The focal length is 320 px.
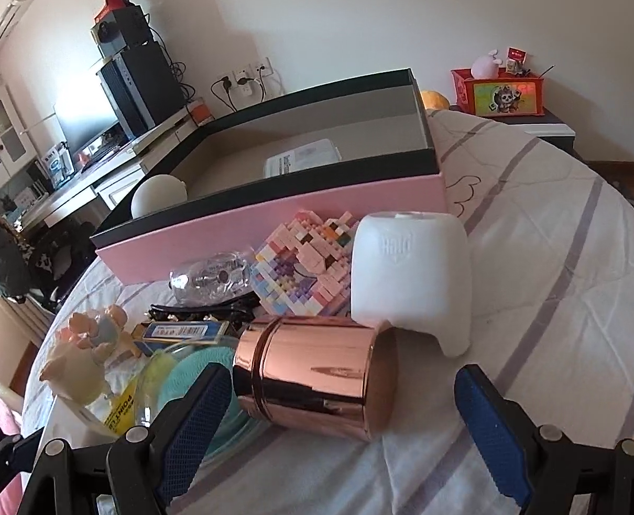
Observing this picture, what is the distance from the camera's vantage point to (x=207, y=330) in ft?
0.528

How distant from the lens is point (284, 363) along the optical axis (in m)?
0.105

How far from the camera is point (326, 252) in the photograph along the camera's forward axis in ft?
0.505

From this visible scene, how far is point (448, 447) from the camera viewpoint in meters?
0.095

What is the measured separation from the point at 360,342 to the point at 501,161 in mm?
201

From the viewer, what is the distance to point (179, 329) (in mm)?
169

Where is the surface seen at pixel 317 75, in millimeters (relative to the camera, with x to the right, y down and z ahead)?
(-9, -768, 1209)

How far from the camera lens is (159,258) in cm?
22.7

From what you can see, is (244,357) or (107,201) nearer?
(244,357)

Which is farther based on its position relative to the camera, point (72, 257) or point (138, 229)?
point (72, 257)

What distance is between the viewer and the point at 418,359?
12.6cm

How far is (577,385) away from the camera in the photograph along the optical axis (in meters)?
0.088

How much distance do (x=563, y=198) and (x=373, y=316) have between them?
0.157 metres

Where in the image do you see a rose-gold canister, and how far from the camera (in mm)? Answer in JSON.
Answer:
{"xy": [315, 380], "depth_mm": 99}

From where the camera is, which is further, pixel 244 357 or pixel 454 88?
pixel 454 88

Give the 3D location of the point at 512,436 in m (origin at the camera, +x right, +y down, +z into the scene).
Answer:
(0.049, 0.045, 0.061)

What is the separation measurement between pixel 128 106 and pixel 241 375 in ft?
4.414

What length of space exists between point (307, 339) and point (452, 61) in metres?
1.379
